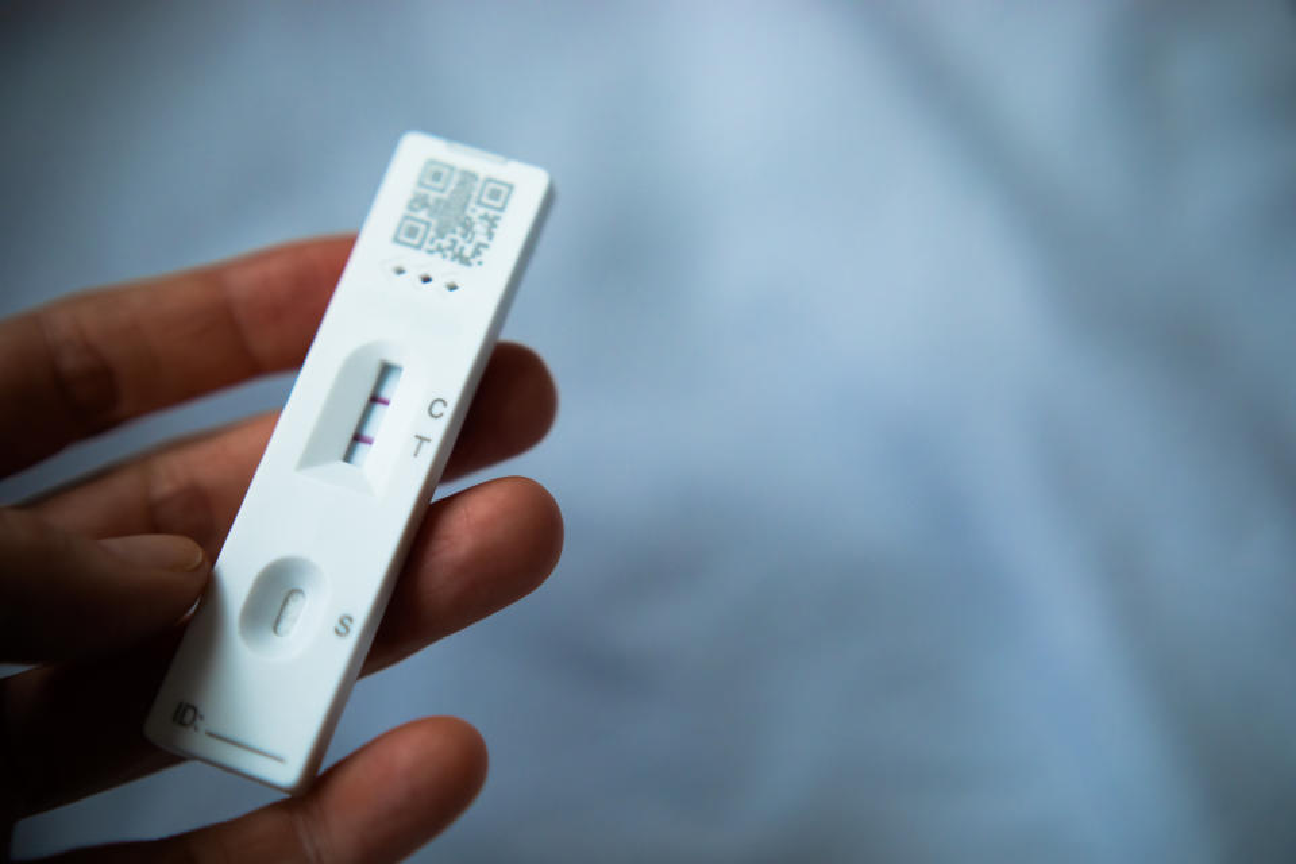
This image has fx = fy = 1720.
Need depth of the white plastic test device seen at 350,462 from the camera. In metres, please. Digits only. 0.181
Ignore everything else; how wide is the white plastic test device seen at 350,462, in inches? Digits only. 0.7
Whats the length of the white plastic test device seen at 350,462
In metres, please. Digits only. 0.069
